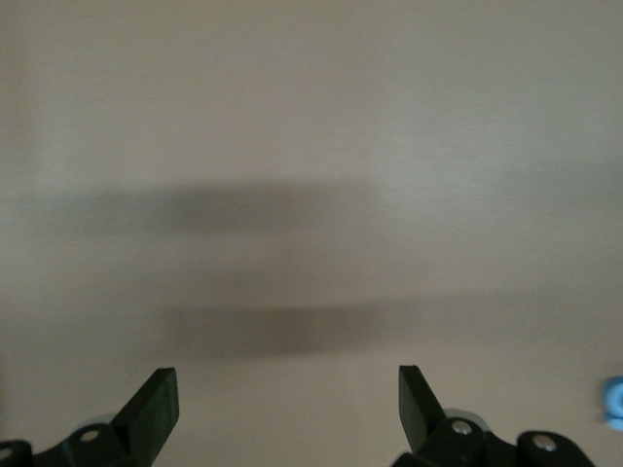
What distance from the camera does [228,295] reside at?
0.245m

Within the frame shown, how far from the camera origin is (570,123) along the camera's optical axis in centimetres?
22.5

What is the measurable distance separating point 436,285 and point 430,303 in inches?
0.47

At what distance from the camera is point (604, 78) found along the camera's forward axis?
0.726ft

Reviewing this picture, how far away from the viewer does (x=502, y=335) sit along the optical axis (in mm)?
243

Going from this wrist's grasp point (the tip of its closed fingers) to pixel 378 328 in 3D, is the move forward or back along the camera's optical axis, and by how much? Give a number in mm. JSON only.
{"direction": "forward", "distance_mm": 81}

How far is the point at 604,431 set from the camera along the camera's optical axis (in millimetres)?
248

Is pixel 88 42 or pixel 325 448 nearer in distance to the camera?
pixel 88 42

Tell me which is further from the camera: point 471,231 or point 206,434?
point 206,434

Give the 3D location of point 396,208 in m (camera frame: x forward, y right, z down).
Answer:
(0.235, 0.052, -0.016)

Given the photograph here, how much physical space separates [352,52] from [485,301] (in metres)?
0.176

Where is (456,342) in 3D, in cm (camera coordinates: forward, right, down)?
(24.4, 9.3, 7.0)

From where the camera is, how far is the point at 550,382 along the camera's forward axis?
24.6 cm

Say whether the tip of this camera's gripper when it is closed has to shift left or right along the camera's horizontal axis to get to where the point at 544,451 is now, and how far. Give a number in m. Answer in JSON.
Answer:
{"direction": "right", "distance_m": 0.068}

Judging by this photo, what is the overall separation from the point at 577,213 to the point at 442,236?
3.32 inches

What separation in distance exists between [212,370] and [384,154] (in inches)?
7.11

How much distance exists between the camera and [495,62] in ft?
0.729

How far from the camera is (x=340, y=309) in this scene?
24.4 centimetres

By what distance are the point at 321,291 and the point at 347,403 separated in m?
0.079

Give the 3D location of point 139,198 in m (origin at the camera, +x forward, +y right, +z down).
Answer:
(0.239, -0.111, -0.023)

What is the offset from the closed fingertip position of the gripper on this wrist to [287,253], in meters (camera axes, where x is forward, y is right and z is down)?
(0.077, -0.006, -0.048)

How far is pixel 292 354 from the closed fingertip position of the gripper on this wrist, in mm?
87

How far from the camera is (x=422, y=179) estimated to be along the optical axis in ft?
0.761

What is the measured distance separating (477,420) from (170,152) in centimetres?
26.7

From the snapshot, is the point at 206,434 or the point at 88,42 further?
the point at 206,434
